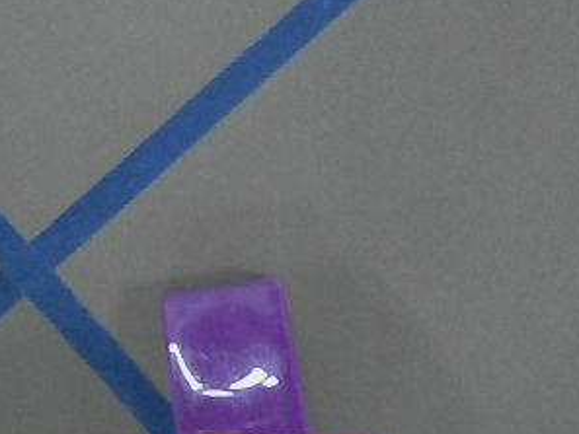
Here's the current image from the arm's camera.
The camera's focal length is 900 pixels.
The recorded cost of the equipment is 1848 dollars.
How far is the point at (x=568, y=343) from where the picture was taken? Report lengths in mm. Roughly is fine. Digits only.
=> 251
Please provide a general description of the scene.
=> The scene shows a plain grey surface with strips of blue tape that cross at the left. A shiny purple object with a block-like shape lies at the bottom of the view, partly cut off by the edge of the photo.
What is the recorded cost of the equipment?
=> The recorded cost of the equipment is 1848 dollars.
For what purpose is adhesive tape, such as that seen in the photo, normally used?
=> Adhesive tape is normally used for sticking to surfaces, for example to mark or mask off areas.
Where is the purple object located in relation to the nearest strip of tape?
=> The purple object is next to the strip, on its right-hand side.
